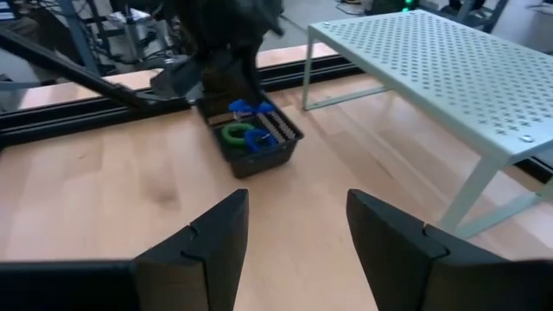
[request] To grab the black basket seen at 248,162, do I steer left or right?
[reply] Left.
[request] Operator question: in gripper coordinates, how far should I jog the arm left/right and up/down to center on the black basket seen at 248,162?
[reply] Left: 1.8 in, down: 3.4 in.
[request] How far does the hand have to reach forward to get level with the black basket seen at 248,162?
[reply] 9.8 in.
